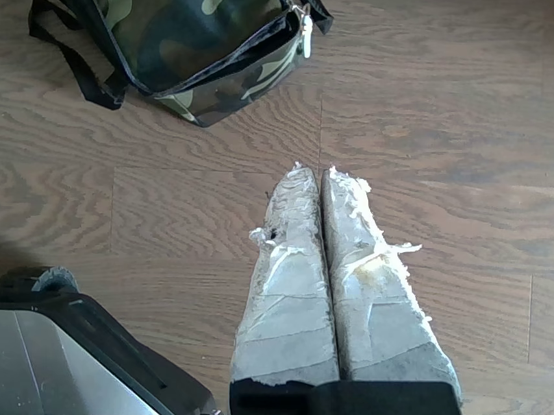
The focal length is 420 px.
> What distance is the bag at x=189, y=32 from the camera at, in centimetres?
Maybe 45.1 cm.
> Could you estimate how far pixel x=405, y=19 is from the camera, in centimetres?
The depth is 61.1 cm.
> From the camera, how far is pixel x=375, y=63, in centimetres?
Somewhere near 61.1 cm.
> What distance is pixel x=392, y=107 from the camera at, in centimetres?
Roughly 60.8 cm.
